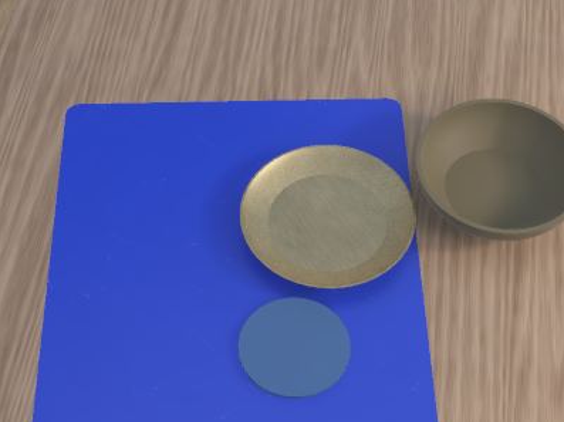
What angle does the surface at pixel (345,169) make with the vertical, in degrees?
Approximately 66°

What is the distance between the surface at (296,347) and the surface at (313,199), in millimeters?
Approximately 166mm

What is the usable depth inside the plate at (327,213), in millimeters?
Approximately 14mm

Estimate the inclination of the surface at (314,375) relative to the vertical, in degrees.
Approximately 90°

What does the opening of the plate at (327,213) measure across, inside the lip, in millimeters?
Approximately 166mm

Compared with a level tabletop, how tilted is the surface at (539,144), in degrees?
Approximately 46°

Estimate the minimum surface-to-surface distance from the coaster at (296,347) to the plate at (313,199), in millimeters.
Approximately 15mm

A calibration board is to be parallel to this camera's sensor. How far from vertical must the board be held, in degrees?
Approximately 54°

